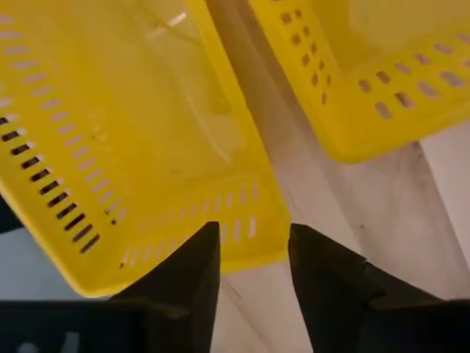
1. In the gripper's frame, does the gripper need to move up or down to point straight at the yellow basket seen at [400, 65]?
up
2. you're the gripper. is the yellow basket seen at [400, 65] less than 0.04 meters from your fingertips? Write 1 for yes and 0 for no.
0
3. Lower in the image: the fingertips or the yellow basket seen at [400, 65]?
the fingertips
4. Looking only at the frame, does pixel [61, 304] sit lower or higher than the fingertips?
lower
